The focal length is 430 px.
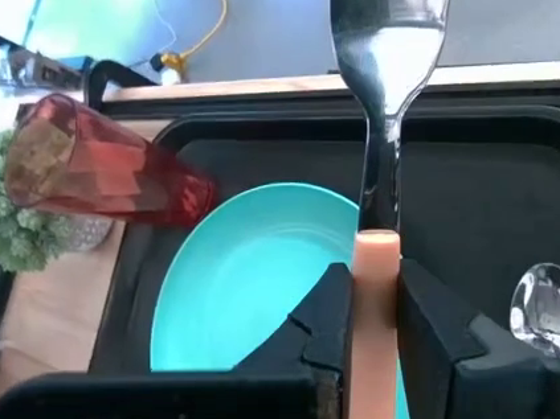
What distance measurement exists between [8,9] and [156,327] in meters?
3.560

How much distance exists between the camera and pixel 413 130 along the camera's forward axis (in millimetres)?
335

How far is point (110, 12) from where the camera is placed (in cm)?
243.9

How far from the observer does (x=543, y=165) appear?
11.24 inches

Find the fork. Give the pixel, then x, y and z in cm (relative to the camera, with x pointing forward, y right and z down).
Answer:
(381, 66), at (10.3, 2.5, -3.5)

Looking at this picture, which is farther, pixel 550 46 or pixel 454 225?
pixel 550 46

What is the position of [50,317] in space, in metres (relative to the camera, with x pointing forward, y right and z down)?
(0.566, -0.281, 0.135)

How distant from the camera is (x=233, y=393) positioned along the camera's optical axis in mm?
36

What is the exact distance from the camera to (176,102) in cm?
50.2

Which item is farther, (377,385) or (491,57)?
(491,57)

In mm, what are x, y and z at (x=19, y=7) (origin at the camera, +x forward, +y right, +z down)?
(3069, -1732, -1358)

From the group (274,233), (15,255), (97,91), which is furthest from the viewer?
(97,91)

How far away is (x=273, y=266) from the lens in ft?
1.286

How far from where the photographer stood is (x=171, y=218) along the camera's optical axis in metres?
0.427

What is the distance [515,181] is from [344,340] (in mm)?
281

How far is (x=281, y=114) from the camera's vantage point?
15.85 inches

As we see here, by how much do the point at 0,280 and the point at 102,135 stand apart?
39.5 cm

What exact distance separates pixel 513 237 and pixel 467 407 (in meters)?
0.275
